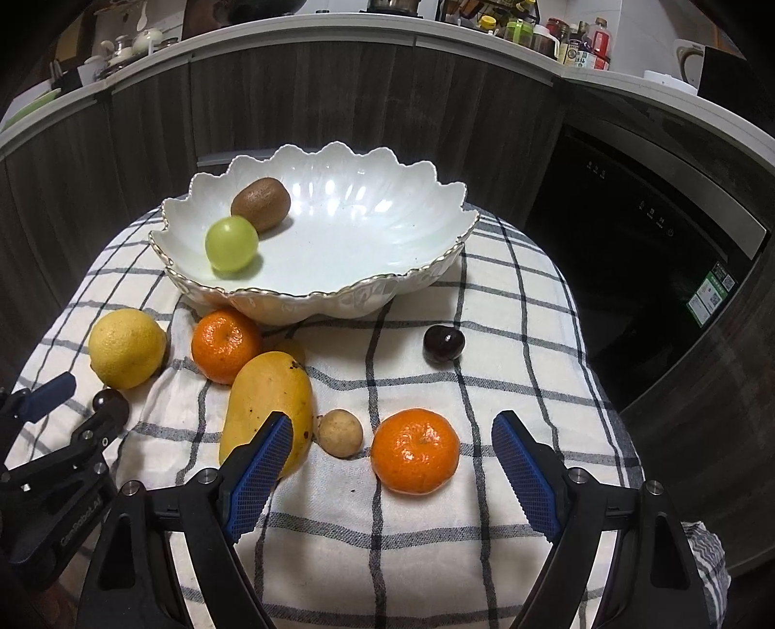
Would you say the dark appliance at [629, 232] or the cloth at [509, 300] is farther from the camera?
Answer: The dark appliance.
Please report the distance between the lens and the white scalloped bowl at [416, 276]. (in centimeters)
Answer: About 18.2 centimeters.
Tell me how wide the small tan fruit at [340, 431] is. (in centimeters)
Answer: About 2.6 centimeters.
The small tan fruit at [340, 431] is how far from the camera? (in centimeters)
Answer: About 14.7 centimeters.
